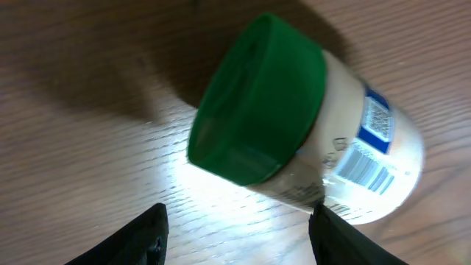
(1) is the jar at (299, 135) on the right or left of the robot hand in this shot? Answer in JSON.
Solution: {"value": "right"}
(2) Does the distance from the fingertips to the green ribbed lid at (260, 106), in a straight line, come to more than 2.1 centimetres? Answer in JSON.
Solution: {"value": true}
